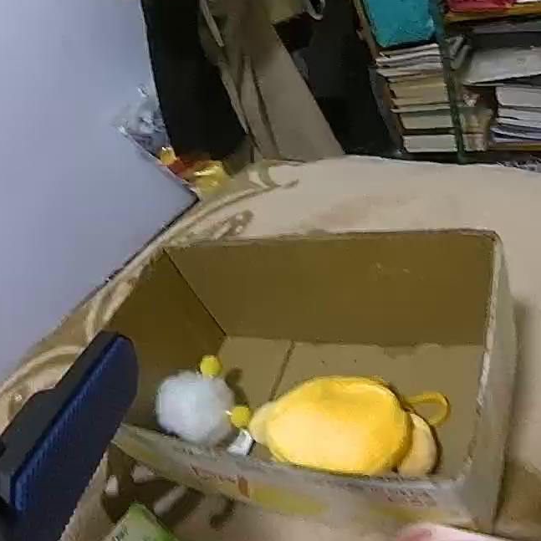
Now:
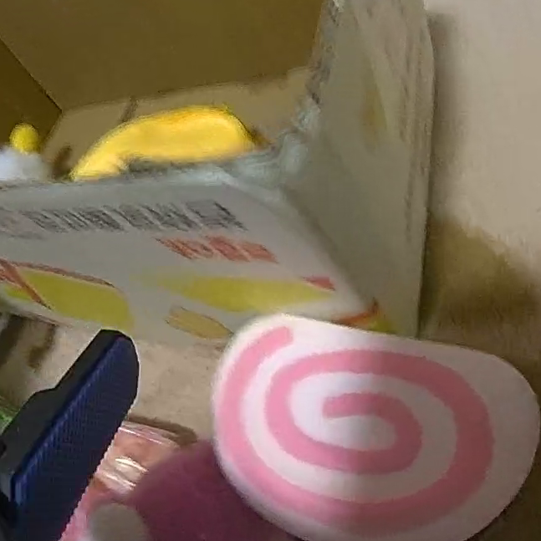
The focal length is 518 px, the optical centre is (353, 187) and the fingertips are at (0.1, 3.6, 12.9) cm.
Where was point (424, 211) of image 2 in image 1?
[503, 456]
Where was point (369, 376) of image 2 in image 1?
out of view
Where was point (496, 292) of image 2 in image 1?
out of view
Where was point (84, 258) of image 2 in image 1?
[295, 485]
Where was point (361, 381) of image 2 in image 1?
out of view
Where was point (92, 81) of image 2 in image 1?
[258, 323]
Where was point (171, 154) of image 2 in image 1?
[349, 419]
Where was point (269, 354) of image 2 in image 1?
out of view
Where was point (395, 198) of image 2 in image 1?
[491, 459]
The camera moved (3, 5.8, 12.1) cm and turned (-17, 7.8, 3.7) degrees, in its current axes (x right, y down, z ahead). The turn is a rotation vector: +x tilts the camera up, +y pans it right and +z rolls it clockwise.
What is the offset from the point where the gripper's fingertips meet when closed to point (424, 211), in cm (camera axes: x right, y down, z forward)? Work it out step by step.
In image 1: (503, 456)
Lens distortion: too large to triangulate
Estimated depth ≈ 18.4 cm
Right of the camera = (x − centre x) × depth / focal length = (424 − 353) × 18.4 / 518 = 2.5 cm
Down from the camera = (y − centre y) × depth / focal length = (211 − 187) × 18.4 / 518 = 0.9 cm
From the fingertips = (right, down, depth) − fingertips = (2.5, 0.9, 18.4) − (0.1, 3.6, 12.9) = (2.4, -2.7, 5.5) cm
Is that point where the fingertips would close? no
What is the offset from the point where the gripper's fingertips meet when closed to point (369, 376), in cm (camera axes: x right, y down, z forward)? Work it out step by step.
In image 1: out of view, so can't triangulate
Estimated depth ≈ 11.2 cm
Right of the camera ≈ 0.4 cm
Down from the camera ≈ 4.3 cm
From the fingertips = (right, down, depth) − fingertips = (0.4, 4.3, 11.2) − (0.1, 3.6, 12.9) = (0.3, 0.7, -1.7) cm
Is that point where the fingertips would close? yes
